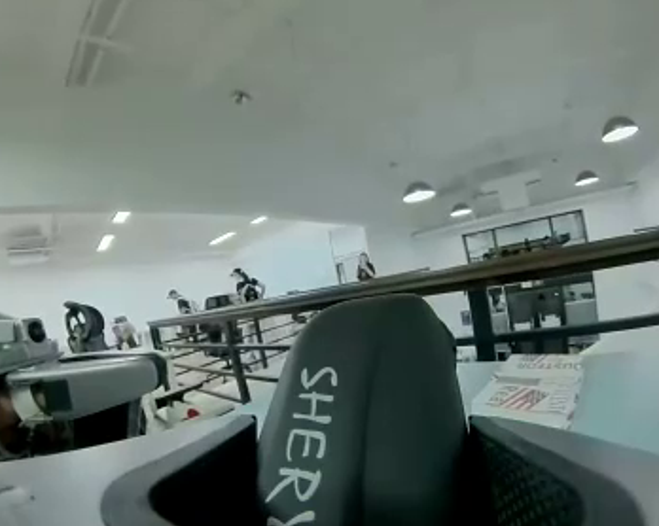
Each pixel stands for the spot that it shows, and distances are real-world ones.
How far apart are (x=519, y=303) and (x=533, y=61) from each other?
631.9 cm

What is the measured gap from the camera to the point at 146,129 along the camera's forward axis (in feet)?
9.908

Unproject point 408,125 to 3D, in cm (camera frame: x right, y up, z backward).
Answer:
(122.4, 221.7, -423.7)

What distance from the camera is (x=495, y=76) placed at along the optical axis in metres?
3.220

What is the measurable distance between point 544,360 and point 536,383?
4.61 inches

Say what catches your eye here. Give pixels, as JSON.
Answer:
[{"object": "glasses case", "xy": [364, 428]}]

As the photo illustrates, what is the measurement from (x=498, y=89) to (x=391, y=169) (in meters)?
2.413

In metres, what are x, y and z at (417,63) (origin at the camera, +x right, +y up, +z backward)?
(1.034, 2.486, -3.033)

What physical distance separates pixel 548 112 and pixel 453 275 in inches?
207.04

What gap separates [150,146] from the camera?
318.4cm

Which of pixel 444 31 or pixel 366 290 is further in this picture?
pixel 444 31

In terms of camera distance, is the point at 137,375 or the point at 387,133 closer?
the point at 137,375

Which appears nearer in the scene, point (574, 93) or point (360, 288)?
point (360, 288)

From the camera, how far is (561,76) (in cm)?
300.0

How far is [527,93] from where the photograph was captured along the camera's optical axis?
348.3cm

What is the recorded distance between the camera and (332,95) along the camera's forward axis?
3423 mm

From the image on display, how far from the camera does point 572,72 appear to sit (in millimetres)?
2874

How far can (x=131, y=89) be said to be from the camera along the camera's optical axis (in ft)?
8.309
